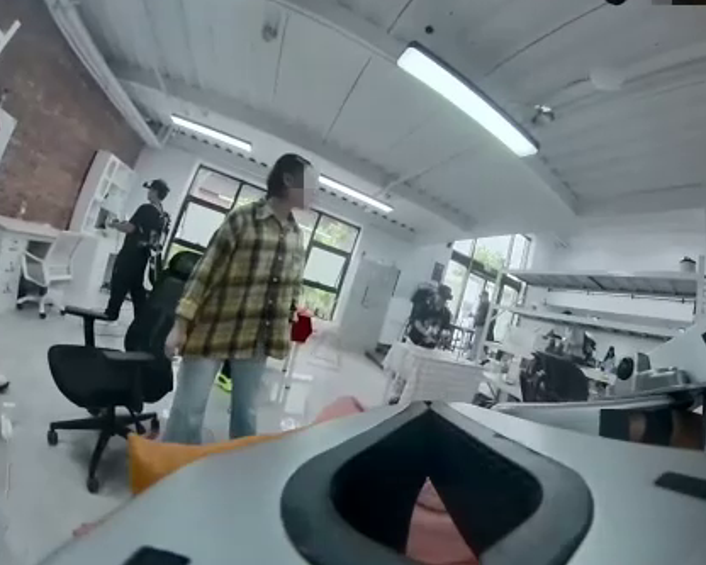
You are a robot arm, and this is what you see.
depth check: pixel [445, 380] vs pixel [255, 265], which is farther pixel [445, 380]
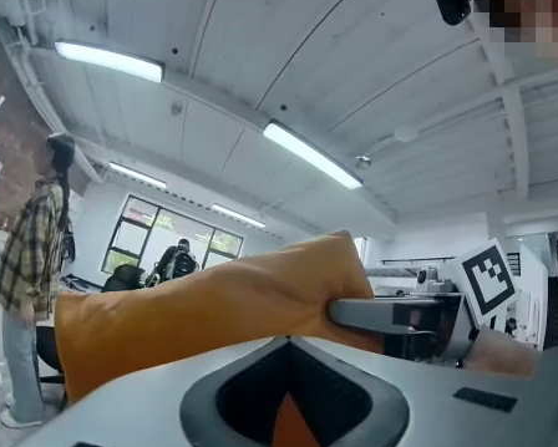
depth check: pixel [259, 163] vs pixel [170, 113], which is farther pixel [259, 163]
